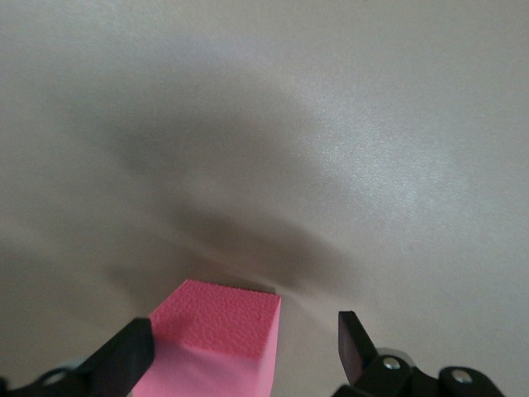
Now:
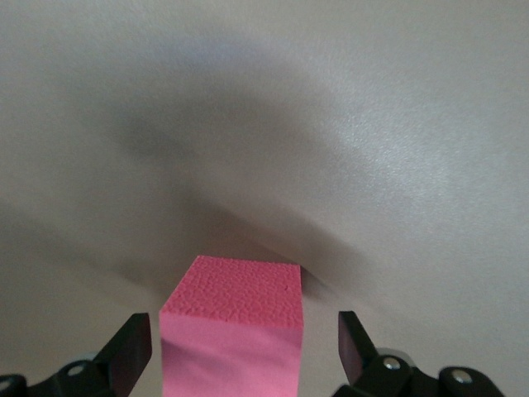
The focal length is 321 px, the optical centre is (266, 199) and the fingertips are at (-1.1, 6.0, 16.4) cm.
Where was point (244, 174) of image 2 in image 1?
[234, 189]
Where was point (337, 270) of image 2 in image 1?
[330, 272]
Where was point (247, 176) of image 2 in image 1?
[238, 191]
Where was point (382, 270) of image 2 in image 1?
[373, 272]
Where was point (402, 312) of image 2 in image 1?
[395, 312]
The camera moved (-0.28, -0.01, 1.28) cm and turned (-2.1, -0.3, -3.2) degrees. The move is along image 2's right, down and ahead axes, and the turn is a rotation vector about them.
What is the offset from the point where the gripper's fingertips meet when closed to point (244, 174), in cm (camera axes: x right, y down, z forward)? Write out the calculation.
Match in image 1: (234, 189)
Lens distortion: small
With the camera's turn undone = (234, 189) rotated by (2.1, 0.3, 3.2) degrees = (237, 175)
Parallax in x = 237 - 244 = -7 px, too small to triangulate
Depth ~ 17.1 cm
Right of the camera = (x - centre x) * depth / focal length = (244 - 266) * 17.1 / 321 = -1.2 cm
Down from the camera = (y - centre y) * depth / focal length = (174 - 199) * 17.1 / 321 = -1.3 cm
From the fingertips = (right, down, depth) - fingertips = (-1.2, -1.3, 17.1) - (-1.1, 6.0, 16.4) = (-0.1, -7.3, 0.7) cm
Between the fingers? no
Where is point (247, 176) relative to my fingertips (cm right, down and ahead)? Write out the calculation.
Match in image 1: (238, 191)
Lens distortion: small
With the camera's turn undone = (238, 191) rotated by (2.1, 0.3, 3.2) degrees = (240, 178)
Parallax in x = 240 - 247 = -7 px, too small to triangulate
Depth ~ 17.1 cm
Right of the camera = (x - centre x) * depth / focal length = (247 - 266) * 17.1 / 321 = -1.0 cm
Down from the camera = (y - centre y) * depth / focal length = (176 - 199) * 17.1 / 321 = -1.2 cm
From the fingertips = (right, down, depth) - fingertips = (-1.0, -1.2, 17.1) - (-1.1, 6.0, 16.4) = (0.1, -7.2, 0.7) cm
Between the fingers? no
